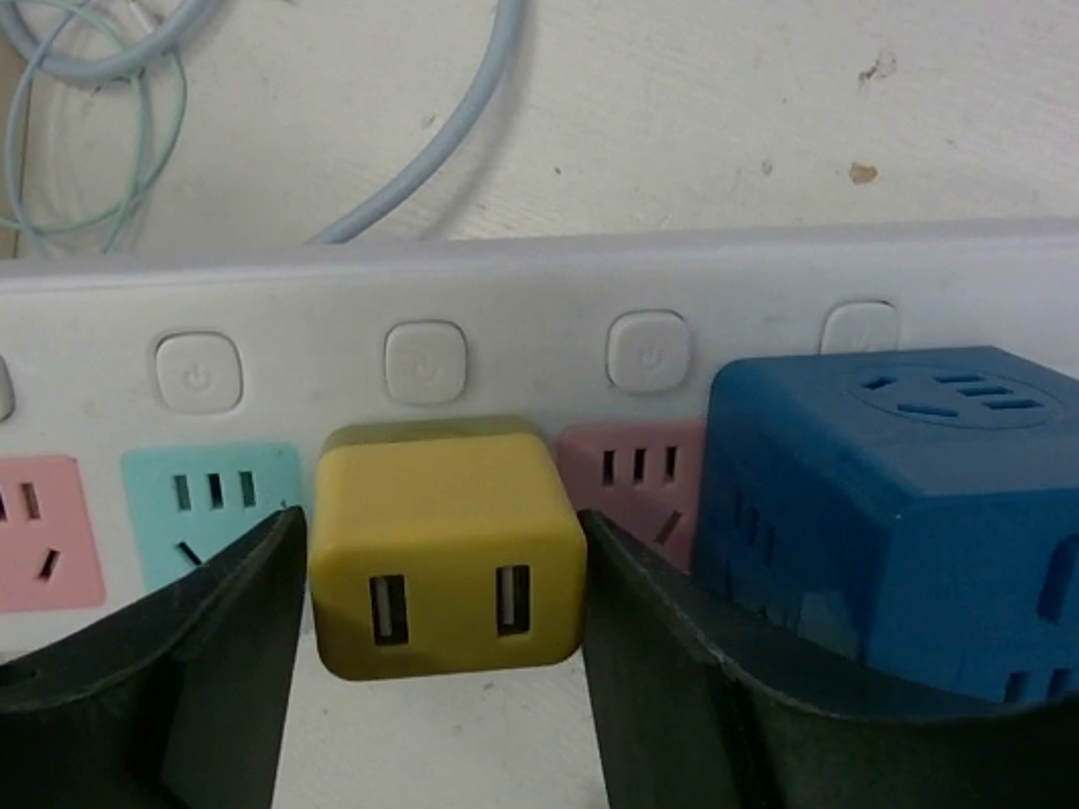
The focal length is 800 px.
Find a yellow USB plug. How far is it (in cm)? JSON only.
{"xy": [450, 547], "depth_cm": 11.9}
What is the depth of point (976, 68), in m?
0.202
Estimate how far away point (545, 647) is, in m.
0.127
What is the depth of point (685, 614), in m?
0.093
